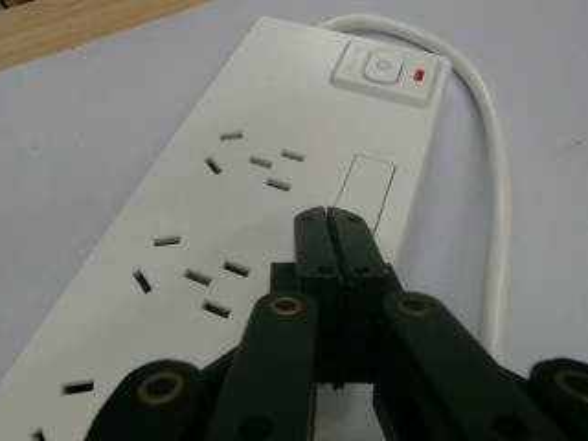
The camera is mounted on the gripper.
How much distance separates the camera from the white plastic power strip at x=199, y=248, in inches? About 5 inches from the camera.
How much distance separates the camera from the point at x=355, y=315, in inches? About 3 inches from the camera.
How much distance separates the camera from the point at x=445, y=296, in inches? About 5 inches from the camera.
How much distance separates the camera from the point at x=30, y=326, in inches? About 5 inches from the camera.
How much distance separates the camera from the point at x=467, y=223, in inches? About 6 inches from the camera.
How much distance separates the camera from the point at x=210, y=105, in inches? About 6 inches from the camera.
